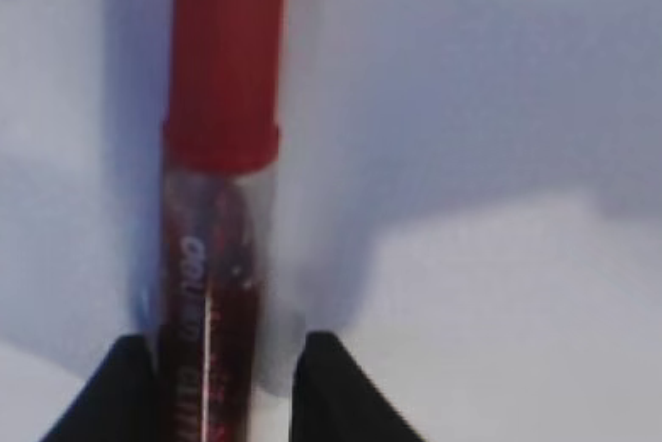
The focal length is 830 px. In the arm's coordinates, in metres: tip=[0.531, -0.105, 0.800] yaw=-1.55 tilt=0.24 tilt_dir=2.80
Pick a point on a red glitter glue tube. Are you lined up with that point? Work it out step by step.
Red glitter glue tube: at (216, 235)
Where the gripper would land: (219, 359)
Offset right in the image ~ 0.000 m
Offset up in the image ~ 0.027 m
Image right, in the arm's axes = (cos(yaw), sin(yaw)) = (cos(-1.55), sin(-1.55)) = (0.021, -1.000)
Image up, in the arm's axes = (-sin(yaw), cos(yaw)) = (1.000, 0.021)
Move = offset right * image right + offset up * image up = 0.000 * (0.021, -1.000) + 0.027 * (1.000, 0.021) = (0.027, 0.001) m
New position = tip + move = (0.531, -0.105) + (0.027, 0.001) = (0.558, -0.104) m
Distance to move = sqrt(0.027**2 + 0.001**2) = 0.027 m
Lined up (within 0.02 m)? 0.027 >= 0.02, so no
